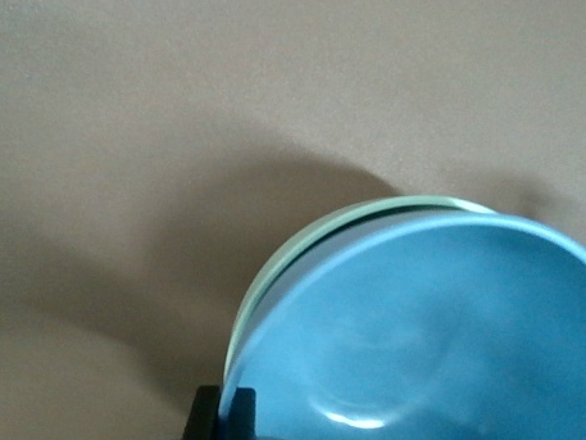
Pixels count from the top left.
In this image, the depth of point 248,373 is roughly 17 cm.
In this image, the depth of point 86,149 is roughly 19 cm.
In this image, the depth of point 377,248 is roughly 17 cm.
